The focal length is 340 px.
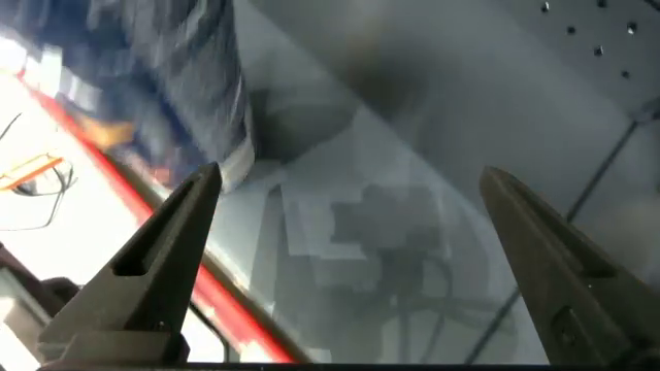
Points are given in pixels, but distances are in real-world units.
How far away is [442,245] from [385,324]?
2.47 inches

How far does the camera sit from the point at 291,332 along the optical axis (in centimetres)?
18.8

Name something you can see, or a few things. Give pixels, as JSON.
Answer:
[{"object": "can", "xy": [179, 93]}]

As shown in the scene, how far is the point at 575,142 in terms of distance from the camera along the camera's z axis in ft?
0.872

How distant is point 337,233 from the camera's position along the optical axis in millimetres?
211

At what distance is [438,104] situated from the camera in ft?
0.835

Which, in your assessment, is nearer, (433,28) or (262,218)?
(262,218)

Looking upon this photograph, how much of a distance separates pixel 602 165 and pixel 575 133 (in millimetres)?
31

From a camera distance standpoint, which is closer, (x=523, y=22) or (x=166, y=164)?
(x=166, y=164)

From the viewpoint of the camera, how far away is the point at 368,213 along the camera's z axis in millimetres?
218

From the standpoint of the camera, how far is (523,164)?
25.1 cm

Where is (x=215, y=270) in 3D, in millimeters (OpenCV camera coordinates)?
(-66, 49, 193)

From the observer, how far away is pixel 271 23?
25.0cm

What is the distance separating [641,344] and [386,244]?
15.3 centimetres

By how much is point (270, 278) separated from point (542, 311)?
142 millimetres

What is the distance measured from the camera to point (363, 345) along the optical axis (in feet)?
0.630

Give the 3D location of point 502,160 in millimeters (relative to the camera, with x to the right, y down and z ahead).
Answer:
(126, -18, 249)

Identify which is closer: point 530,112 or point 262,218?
point 262,218
